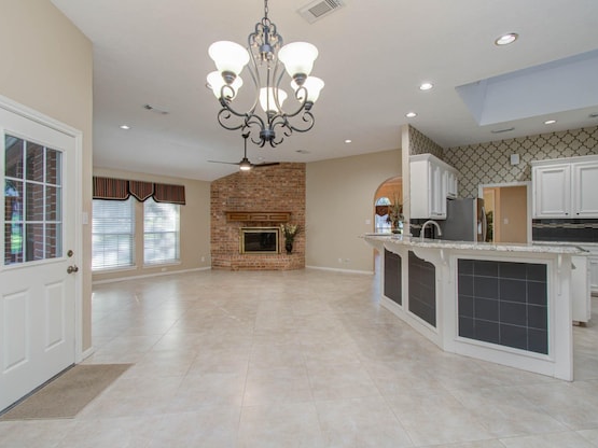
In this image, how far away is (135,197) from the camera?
6919 millimetres

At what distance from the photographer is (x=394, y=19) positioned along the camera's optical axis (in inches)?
95.1

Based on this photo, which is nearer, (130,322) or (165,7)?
(165,7)

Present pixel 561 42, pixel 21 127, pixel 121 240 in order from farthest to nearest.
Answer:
1. pixel 121 240
2. pixel 561 42
3. pixel 21 127

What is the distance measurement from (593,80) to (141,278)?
8.75 metres

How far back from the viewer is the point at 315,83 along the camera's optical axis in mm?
2333

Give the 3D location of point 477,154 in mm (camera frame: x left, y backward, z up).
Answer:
(-3603, -5947, 1394)

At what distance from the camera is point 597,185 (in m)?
4.70

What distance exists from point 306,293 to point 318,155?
3.53m

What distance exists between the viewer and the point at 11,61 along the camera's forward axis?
6.69ft

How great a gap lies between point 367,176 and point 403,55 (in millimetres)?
4312

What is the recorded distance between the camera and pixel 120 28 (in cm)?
259

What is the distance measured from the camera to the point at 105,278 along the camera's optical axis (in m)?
6.51

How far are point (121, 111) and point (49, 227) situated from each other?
2592mm

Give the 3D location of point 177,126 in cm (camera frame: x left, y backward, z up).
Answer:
(198, -500, 159)

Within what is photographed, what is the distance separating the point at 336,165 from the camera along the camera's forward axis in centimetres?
764

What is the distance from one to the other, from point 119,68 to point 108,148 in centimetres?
306

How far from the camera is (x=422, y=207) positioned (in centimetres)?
464

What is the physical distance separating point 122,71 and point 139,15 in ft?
3.45

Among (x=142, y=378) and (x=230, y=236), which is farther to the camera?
(x=230, y=236)

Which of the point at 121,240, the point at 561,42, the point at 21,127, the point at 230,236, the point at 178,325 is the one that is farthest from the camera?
the point at 230,236

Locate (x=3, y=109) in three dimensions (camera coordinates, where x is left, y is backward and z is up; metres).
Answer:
(1.89, -2.00, 0.74)

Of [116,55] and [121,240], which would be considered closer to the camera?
[116,55]
